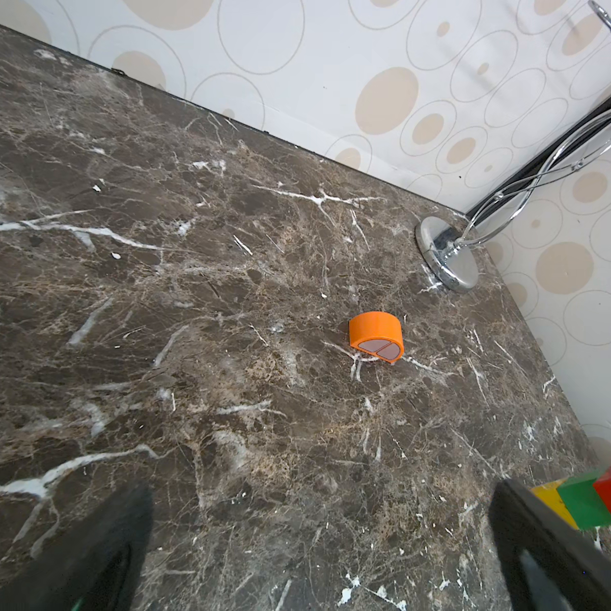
What is the forward (approach-axis) distance from the jaw tips to the green brick? -> 11.9 centimeters.
What lateral correction lines the TCP up with the green brick? -> Right by 21.8 centimeters.
up or down in the cam view to aim at the green brick -> Down.
